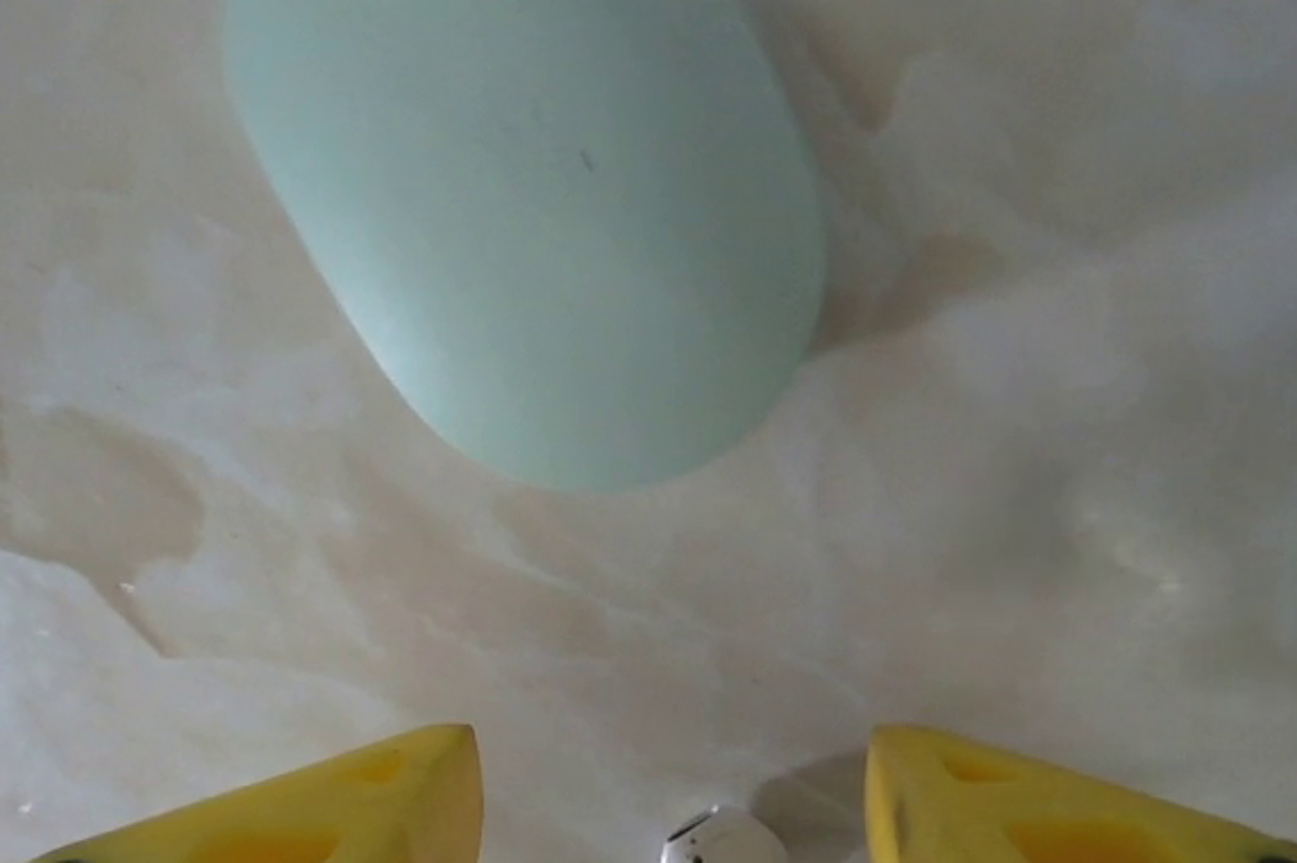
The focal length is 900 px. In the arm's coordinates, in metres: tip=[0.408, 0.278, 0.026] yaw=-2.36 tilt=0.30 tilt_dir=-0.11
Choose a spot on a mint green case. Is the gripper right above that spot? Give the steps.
Mint green case: at (523, 171)
Where the gripper would land: (694, 704)
Error right in the picture ≈ -0.010 m
Error up in the picture ≈ 0.059 m
Picture right, in the arm's axes = (cos(yaw), sin(yaw)) = (cos(-2.36), sin(-2.36)) = (-0.710, -0.704)
Picture up, in the arm's axes = (-sin(yaw), cos(yaw)) = (0.704, -0.710)
Move = error right × picture right + error up × picture up = -0.010 × (-0.710, -0.704) + 0.059 × (0.704, -0.710) = (0.049, -0.035) m
New position = tip + move = (0.408, 0.278) + (0.049, -0.035) = (0.457, 0.243) m
Length of the move = √(0.049² + (-0.035)²) = 0.060 m
Lined up (within 0.02 m)? 0.060 ≥ 0.02, so no
